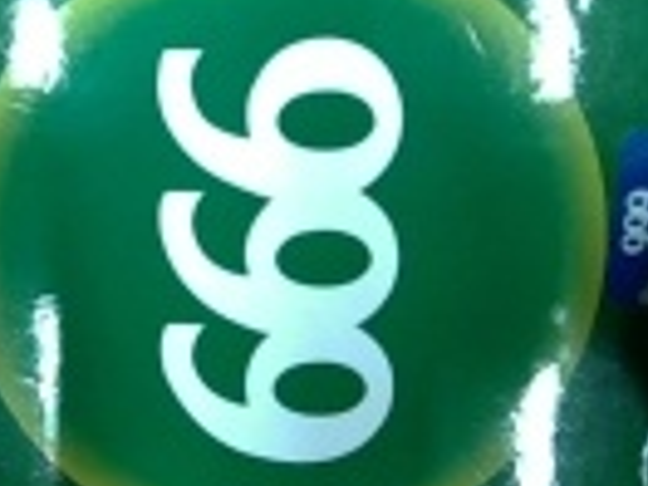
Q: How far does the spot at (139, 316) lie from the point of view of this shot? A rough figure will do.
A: Somewhere near 9 centimetres.
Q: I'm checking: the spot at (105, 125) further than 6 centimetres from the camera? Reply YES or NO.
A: YES.
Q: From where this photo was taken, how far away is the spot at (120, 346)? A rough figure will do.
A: About 9 centimetres.
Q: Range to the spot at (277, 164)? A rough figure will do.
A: Maybe 9 centimetres.
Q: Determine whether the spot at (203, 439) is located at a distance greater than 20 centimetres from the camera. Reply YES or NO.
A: NO.
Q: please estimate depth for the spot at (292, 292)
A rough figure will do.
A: That's 9 centimetres.
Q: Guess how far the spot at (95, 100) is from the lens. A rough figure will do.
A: 8 centimetres, roughly.
